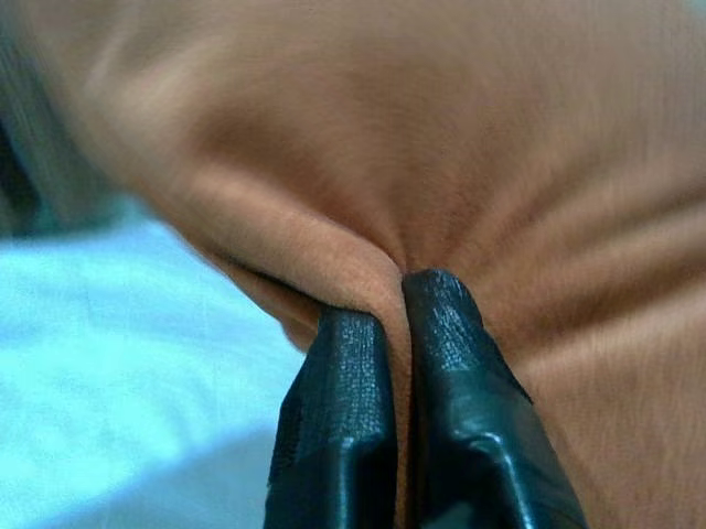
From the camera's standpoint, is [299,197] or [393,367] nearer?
[393,367]

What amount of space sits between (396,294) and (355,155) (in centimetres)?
3.6

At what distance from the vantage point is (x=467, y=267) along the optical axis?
0.319 feet

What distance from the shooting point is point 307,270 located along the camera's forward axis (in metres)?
0.083

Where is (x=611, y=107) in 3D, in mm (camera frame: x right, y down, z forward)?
(58, -35, 100)

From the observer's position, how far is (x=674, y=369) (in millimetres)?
81

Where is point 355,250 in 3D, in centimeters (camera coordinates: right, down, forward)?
(0.0, -0.2, 8.3)

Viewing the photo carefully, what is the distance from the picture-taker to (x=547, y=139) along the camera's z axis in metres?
0.099

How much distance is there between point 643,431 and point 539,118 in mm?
67

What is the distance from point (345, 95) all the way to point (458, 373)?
6.5 cm

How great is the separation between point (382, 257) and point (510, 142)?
0.042 meters

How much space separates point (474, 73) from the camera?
0.320 feet

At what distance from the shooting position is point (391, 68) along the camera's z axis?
3.82 inches

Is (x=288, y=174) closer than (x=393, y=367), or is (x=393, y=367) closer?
(x=393, y=367)

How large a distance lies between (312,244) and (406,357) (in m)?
0.028

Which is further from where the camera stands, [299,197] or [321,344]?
[299,197]

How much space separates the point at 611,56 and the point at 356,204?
0.067m

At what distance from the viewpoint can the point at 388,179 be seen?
3.90 inches

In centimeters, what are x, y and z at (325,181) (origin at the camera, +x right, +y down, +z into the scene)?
(-0.6, -1.8, 9.6)

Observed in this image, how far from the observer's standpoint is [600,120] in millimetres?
99

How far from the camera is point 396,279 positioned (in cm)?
8.3
